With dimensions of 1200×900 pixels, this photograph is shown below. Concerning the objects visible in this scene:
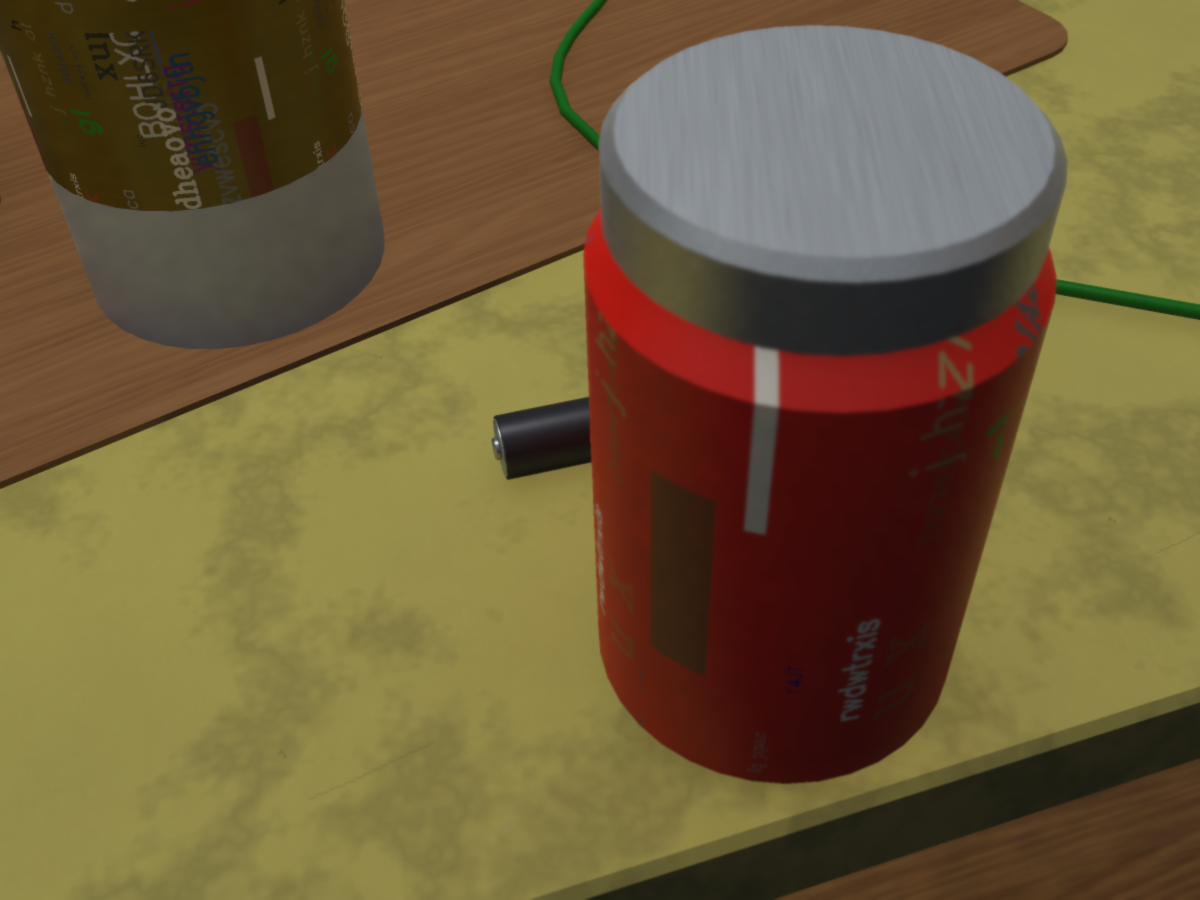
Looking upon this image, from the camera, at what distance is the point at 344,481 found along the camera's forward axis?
281 mm

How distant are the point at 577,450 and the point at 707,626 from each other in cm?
8.7

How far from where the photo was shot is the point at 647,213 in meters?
0.156

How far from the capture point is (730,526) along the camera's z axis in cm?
17.6

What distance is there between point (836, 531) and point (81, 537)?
0.173 metres

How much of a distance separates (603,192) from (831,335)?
0.037 m

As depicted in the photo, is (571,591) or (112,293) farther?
(112,293)

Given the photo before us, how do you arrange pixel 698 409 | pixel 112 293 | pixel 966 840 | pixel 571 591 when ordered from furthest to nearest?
pixel 966 840 → pixel 112 293 → pixel 571 591 → pixel 698 409

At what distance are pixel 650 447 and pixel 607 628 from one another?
5.7 cm

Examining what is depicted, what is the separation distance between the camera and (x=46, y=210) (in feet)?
1.165

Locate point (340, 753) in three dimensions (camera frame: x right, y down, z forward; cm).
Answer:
(-4.7, 5.5, 23.2)

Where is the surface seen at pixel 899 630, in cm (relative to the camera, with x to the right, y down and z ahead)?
(4.5, 2.7, 19.4)

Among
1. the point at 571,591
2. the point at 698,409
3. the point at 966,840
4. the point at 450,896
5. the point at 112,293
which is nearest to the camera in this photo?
the point at 698,409

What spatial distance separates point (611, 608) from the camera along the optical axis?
0.217m

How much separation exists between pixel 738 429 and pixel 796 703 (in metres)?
0.059

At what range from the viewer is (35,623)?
0.837ft

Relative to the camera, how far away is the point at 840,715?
0.206 meters

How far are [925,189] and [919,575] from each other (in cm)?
5.8

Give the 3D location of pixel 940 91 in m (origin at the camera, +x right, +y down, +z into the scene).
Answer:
(0.046, -0.048, 0.172)

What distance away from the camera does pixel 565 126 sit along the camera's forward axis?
1.246 ft

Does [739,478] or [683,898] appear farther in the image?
[683,898]

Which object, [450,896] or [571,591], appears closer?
[450,896]

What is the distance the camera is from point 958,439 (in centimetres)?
16.6
